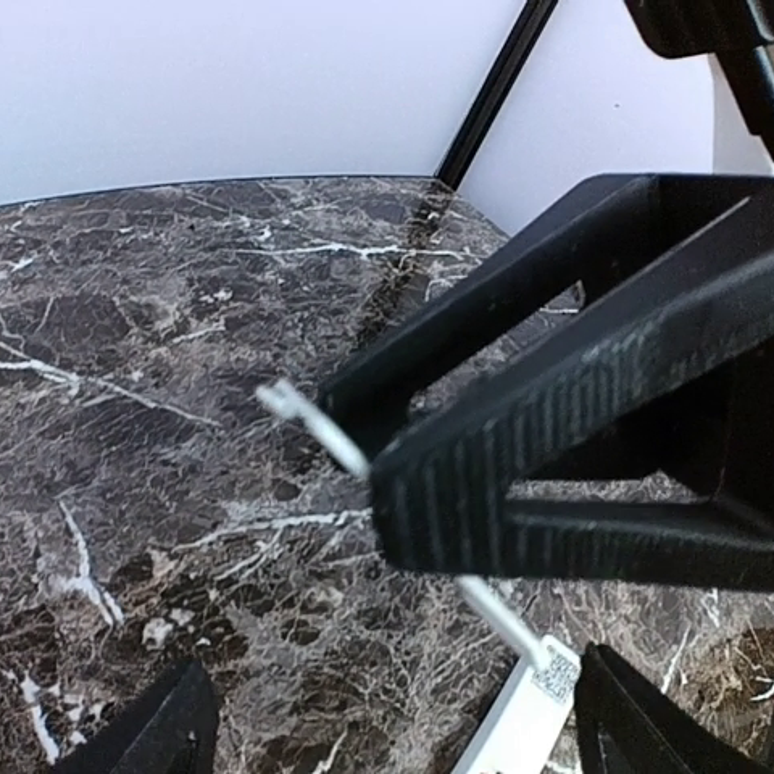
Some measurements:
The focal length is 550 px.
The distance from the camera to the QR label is 25.9 cm.
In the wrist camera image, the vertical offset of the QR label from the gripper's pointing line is 16.1 cm down.
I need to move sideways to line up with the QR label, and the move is 8.9 cm right.
